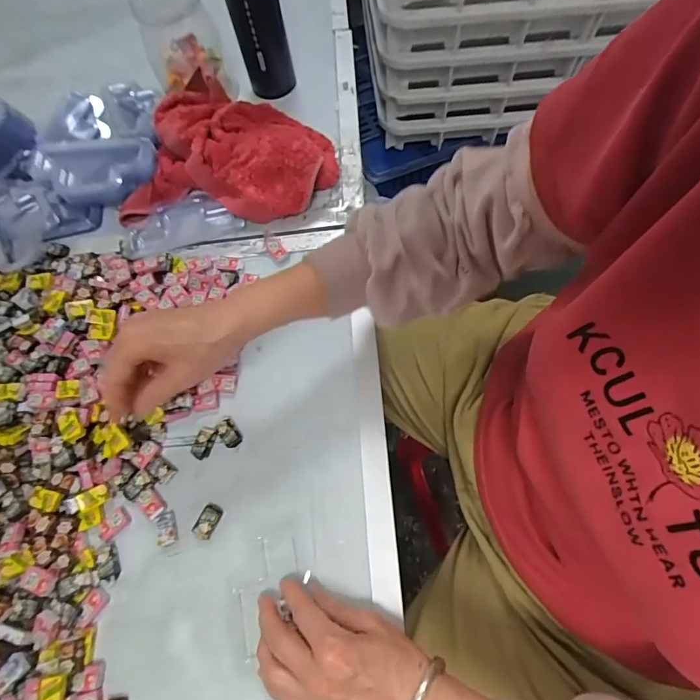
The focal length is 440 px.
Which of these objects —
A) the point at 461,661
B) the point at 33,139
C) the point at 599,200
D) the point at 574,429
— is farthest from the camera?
the point at 33,139

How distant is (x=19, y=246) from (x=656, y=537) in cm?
66.0

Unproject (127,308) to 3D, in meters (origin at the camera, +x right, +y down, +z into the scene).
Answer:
(-0.241, -0.044, 0.471)

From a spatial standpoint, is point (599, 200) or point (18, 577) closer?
point (599, 200)

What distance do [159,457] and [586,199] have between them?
405mm

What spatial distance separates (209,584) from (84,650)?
4.26 inches

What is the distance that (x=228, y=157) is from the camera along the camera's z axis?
0.52 m

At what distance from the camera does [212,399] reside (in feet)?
1.43

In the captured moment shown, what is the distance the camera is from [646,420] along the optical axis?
0.22 m

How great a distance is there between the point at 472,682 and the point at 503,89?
827 mm

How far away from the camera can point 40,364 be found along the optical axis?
433 mm

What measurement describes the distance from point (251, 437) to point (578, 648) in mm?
334

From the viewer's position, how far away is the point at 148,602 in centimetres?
37.5

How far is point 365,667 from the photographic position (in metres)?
0.29

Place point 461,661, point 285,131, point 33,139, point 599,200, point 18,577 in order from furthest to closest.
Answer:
point 33,139
point 285,131
point 461,661
point 18,577
point 599,200

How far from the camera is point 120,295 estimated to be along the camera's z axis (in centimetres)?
47.3

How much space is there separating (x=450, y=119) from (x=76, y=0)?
2.151 feet

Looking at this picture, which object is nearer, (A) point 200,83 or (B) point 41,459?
(B) point 41,459

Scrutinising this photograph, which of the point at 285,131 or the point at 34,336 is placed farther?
the point at 285,131

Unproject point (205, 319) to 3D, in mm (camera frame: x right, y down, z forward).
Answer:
(-108, -22, 326)

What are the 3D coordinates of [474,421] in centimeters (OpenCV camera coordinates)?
(12.4, 7.2, 43.7)

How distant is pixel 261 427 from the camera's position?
42.4 cm

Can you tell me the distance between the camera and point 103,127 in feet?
1.94
